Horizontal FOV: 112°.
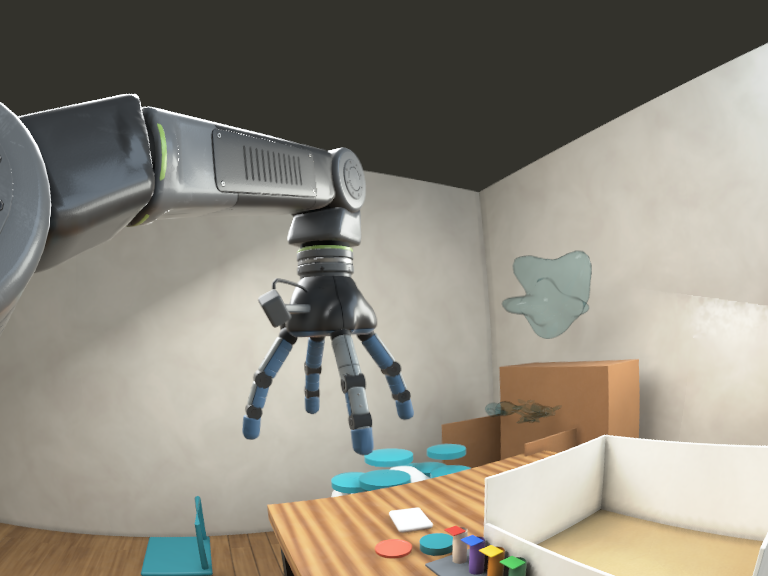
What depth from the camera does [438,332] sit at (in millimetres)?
3001

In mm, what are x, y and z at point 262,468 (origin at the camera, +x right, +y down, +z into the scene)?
(-789, 1171, 2281)

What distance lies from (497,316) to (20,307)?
355.1cm

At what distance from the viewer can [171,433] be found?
6.803 ft

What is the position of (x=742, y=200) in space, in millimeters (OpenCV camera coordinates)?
(1814, -443, 1363)

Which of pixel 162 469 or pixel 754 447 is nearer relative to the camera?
pixel 754 447

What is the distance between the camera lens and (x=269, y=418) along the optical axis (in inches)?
92.97

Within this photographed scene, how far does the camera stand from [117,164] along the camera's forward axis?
0.15m

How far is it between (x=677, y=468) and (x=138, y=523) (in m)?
2.78

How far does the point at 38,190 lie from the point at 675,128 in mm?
2561

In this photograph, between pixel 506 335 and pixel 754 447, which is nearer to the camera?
pixel 754 447

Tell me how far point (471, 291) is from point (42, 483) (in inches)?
139.05

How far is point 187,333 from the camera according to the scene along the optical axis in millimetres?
2225

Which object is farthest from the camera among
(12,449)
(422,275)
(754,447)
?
(422,275)

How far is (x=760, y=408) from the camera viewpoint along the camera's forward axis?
1222mm

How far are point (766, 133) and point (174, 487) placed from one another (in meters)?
3.91

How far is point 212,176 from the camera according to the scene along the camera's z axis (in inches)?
8.86

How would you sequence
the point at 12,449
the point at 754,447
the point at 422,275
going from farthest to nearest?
1. the point at 422,275
2. the point at 12,449
3. the point at 754,447

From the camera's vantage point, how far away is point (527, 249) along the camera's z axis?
112.76 inches

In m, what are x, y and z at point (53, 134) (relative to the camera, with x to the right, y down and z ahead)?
(-0.148, -0.069, 0.122)

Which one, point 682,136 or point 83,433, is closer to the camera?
point 682,136

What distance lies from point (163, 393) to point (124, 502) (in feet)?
2.63

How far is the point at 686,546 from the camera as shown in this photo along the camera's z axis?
0.57m
